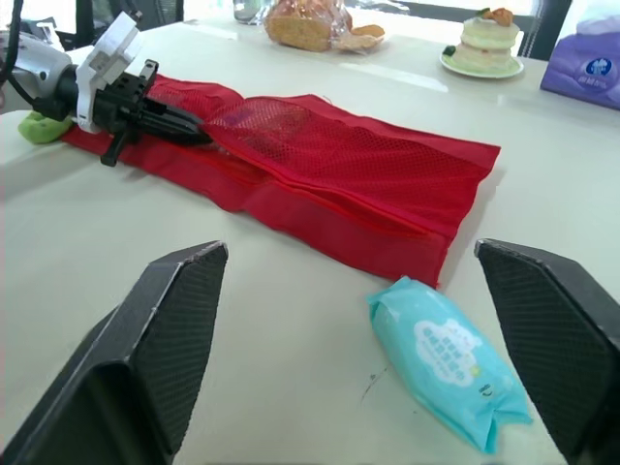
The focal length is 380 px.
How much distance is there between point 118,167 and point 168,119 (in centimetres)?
7.0

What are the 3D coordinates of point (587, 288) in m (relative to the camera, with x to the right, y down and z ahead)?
(0.050, 0.010, 0.068)

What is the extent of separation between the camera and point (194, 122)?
14.75 inches

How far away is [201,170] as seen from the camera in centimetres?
35.1

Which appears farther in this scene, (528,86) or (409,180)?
(528,86)

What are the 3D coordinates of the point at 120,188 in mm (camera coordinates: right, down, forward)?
(-176, -40, 348)

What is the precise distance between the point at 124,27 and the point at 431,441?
0.383 meters

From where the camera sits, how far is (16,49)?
31.8 cm

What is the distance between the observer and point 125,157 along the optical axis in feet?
1.239

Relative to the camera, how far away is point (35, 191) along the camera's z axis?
34.8 cm

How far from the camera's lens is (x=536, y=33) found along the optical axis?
0.697 metres

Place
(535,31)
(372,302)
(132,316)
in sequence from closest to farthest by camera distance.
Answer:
(132,316) → (372,302) → (535,31)

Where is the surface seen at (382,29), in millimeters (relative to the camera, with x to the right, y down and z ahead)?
(113, -323, 601)

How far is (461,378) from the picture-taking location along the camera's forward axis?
0.618ft

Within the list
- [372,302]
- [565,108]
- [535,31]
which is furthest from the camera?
[535,31]

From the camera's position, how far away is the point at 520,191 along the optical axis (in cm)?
32.5

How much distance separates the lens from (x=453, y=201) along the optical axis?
299 millimetres

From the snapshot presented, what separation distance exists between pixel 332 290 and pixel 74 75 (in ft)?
1.021

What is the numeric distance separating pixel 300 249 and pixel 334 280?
3.9 centimetres

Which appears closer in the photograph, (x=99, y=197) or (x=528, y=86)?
(x=99, y=197)

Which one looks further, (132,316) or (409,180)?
(409,180)

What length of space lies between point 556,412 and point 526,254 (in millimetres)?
31

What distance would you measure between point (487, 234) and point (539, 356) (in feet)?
0.748
